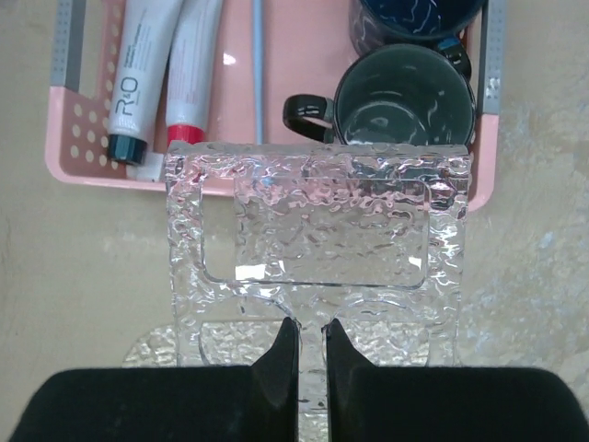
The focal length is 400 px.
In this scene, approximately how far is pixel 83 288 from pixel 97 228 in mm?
53

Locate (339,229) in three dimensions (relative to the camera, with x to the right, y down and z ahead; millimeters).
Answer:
(15, 3, 131)

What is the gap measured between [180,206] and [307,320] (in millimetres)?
57

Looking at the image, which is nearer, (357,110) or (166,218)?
(357,110)

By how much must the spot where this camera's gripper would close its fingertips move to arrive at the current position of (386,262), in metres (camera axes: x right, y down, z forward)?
(0.023, -0.024, -0.014)

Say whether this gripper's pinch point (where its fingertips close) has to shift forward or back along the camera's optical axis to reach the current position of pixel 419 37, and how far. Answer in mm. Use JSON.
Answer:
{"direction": "forward", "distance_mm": 109}

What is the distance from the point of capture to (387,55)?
256mm

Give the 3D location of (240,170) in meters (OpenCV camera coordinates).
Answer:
(-0.017, -0.016, 0.129)

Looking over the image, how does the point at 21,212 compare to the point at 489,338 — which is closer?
the point at 489,338

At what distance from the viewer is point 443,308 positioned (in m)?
0.134

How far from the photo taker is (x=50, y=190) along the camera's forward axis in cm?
36.4

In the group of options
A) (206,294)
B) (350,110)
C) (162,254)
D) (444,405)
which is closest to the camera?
(444,405)

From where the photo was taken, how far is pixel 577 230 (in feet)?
1.047

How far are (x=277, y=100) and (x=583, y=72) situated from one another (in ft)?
0.861

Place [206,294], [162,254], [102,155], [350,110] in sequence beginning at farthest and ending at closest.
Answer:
[162,254], [102,155], [350,110], [206,294]

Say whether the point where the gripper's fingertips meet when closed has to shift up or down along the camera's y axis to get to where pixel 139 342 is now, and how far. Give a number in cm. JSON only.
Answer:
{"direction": "down", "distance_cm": 6.7}

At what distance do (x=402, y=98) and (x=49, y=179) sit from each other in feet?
1.019

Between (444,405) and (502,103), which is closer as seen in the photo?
(444,405)

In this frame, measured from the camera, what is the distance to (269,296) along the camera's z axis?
136mm

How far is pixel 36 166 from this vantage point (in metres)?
0.366

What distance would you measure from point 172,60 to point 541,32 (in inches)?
12.26

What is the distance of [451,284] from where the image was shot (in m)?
0.132

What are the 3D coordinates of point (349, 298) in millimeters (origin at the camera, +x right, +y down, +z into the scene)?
(19, 27, 135)

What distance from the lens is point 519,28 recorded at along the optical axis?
330 millimetres

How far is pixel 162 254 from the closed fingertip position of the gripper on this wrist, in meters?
0.240

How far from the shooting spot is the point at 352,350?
10.3 cm

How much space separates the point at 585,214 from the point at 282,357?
335mm
